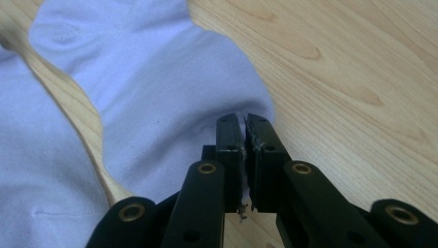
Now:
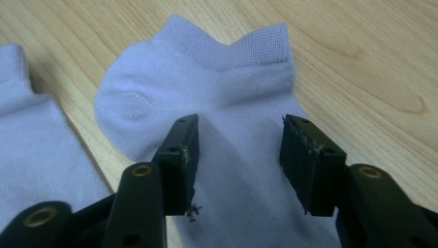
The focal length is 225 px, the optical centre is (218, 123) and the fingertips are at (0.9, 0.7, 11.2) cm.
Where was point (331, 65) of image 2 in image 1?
[250, 26]
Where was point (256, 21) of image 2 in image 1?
out of view
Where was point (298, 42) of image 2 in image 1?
[225, 10]
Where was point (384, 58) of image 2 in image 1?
[291, 20]
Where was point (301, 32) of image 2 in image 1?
[228, 3]
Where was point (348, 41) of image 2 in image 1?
[264, 9]
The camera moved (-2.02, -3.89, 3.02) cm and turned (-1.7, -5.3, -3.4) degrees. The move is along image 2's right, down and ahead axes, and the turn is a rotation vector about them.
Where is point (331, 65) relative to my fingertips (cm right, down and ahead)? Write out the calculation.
Same point in image 1: (250, 26)
Lens distortion: small
Corrected for the turn = (250, 26) rotated by (1.7, 5.3, 3.4) degrees = (278, 19)
Disparity in x = 278 - 331 = -53 px
Pixels from centre = 278 - 218 = 60 px
Depth = (focal length * move right - pixels from centre * move ahead) / disparity = (225 * (-2.02) - 60 * 3.02) / (-53) = (-454.5 - 181.2) / (-53) = -635.7 / (-53) = 12.0 cm
Right of the camera = (x - centre x) * depth / focal length = (331 - 218) * 12.0 / 225 = 6.0 cm
Down from the camera = (y - centre y) * depth / focal length = (65 - 123) * 12.0 / 225 = -3.1 cm
Offset = (right, down, depth) - fingertips = (6.0, -3.1, 12.0) - (0.9, 0.7, 11.2) = (5.1, -3.8, 0.8) cm
Would the fingertips close on that exact spot? no
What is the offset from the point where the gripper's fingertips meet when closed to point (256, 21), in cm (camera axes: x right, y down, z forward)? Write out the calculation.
Same point in image 1: out of view, so can't triangulate
Depth by eye ~ 12.7 cm
Right of the camera = (x - centre x) * depth / focal length = (256 - 218) * 12.7 / 225 = 2.1 cm
Down from the camera = (y - centre y) * depth / focal length = (21 - 123) * 12.7 / 225 = -5.8 cm
Offset = (right, down, depth) - fingertips = (2.1, -5.8, 12.7) - (0.9, 0.7, 11.2) = (1.2, -6.5, 1.5) cm
Would the fingertips close on that exact spot? no
